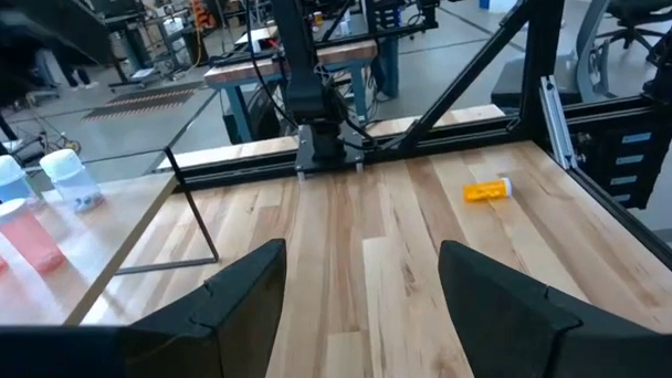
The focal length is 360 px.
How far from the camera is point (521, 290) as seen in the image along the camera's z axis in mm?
72

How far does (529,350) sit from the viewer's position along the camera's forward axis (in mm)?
66

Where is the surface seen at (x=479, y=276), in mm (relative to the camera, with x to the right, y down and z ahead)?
(33, 20, 83)

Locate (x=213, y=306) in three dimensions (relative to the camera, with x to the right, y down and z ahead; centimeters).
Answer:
(-2.2, 2.1, 6.4)

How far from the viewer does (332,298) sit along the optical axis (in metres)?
0.407

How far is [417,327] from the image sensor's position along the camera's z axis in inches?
14.02

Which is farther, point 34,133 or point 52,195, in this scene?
point 34,133

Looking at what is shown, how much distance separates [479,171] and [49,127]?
16.672 ft

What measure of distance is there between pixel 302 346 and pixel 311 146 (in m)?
0.419

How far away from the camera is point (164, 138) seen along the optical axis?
3343mm

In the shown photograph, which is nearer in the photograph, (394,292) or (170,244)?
(394,292)

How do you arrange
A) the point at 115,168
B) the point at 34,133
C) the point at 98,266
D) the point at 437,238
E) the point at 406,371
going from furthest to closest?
the point at 34,133 → the point at 115,168 → the point at 437,238 → the point at 406,371 → the point at 98,266

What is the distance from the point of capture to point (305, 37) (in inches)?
21.42

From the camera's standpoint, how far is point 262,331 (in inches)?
3.17

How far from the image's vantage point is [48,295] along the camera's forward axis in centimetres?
26.9

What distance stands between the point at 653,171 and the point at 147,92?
5483mm

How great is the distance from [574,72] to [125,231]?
1.969 m

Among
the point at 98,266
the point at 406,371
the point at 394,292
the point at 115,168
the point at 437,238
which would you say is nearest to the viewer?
the point at 98,266

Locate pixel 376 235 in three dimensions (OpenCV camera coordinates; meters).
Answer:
(0.055, 0.064, 0.485)

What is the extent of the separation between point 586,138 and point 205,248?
2.171 feet

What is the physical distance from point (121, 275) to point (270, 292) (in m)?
0.525

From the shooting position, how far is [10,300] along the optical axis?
269mm

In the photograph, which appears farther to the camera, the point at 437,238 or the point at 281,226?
the point at 281,226
